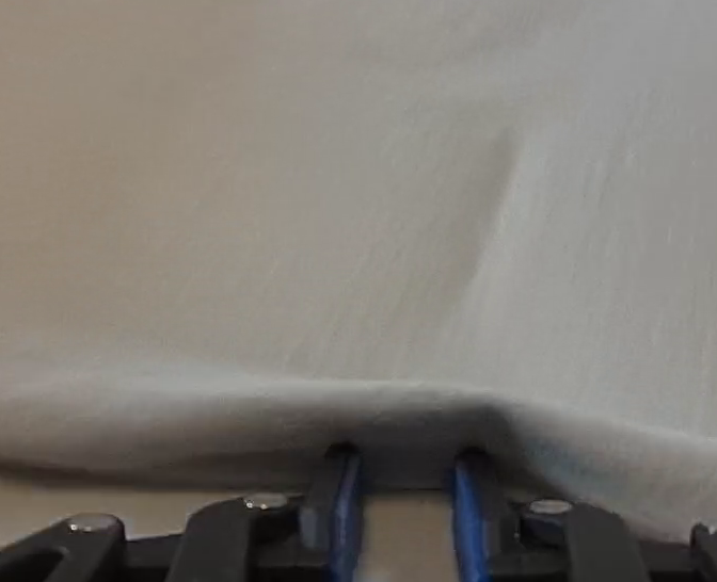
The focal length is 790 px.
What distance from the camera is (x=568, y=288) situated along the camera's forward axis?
19.4cm

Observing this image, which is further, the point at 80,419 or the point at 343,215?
the point at 343,215

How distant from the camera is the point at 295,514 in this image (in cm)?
10.3

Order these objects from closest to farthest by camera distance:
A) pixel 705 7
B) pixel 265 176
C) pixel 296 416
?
1. pixel 296 416
2. pixel 265 176
3. pixel 705 7

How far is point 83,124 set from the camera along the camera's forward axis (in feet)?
0.848

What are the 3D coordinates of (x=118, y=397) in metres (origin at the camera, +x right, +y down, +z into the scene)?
(-0.049, 0.022, 0.158)

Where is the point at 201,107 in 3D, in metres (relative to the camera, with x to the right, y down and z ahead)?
(-0.052, -0.060, 0.257)

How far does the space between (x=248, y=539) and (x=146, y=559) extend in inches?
0.51

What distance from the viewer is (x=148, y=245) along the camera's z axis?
0.216 m

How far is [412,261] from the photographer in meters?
0.204

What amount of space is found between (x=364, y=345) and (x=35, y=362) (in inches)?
3.00

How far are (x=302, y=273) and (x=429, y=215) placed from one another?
3.8 cm

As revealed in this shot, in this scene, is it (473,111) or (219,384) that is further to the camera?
(473,111)

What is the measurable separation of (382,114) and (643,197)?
0.084 m

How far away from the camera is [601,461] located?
0.446 ft

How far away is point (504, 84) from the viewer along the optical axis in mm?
251

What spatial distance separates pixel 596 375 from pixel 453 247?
5.2cm

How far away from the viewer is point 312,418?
14.8 centimetres

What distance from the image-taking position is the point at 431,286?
199 millimetres

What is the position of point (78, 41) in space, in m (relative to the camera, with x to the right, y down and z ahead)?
(-0.113, -0.100, 0.297)

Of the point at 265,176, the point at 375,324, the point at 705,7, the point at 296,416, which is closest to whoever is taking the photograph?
the point at 296,416

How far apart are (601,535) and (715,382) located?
0.098m

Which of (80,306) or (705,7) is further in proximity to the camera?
(705,7)
